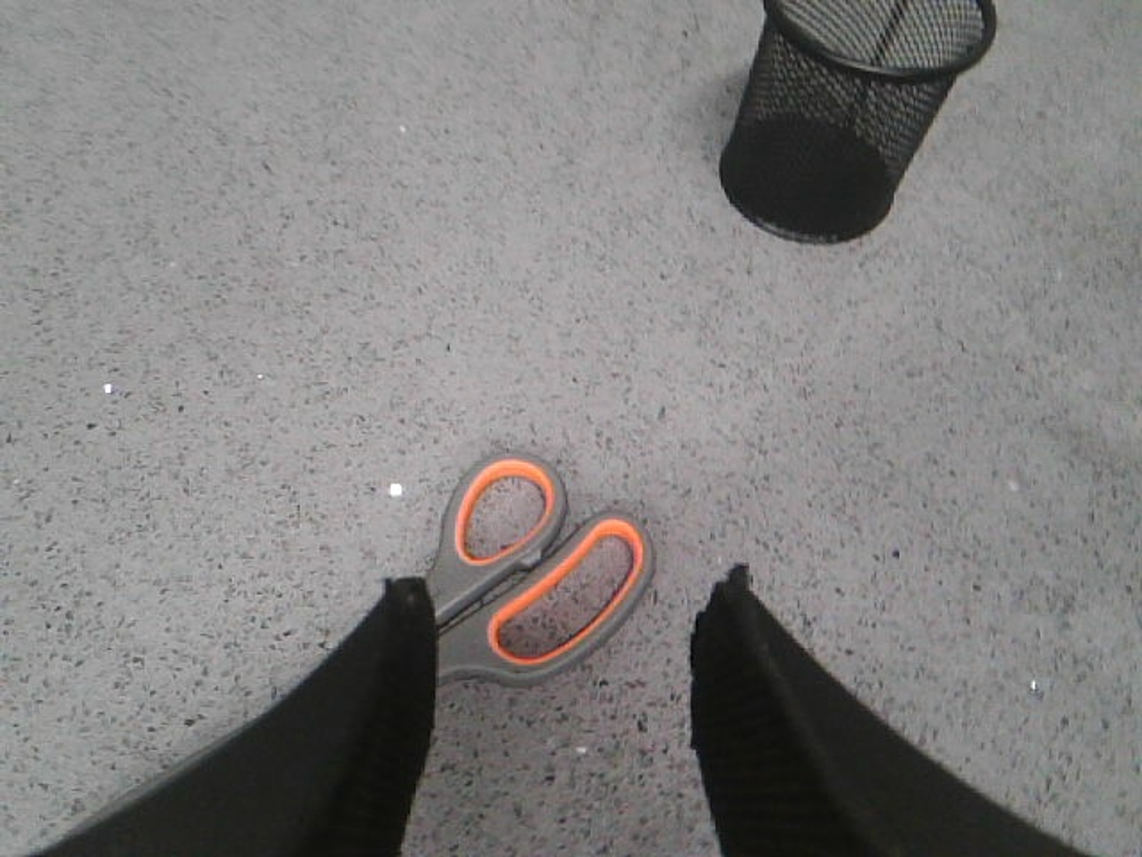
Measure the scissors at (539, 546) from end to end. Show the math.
Real size ≈ 7.8 cm
Edge pixels: (539, 459), (539, 681)
Apparent size = 681 − 459 = 222 px
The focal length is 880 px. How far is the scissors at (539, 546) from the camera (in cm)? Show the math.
Depth = focal length × real size / apparent size = 880 × 7.8 / 222 = 30.9 cm
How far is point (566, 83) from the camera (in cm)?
44.1
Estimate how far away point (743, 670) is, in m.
0.092
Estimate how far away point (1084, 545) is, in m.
0.334
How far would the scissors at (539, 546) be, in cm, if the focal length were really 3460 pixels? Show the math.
Depth = focal length × real size / apparent size = 3460 × 7.8 / 222 = 121.6 cm
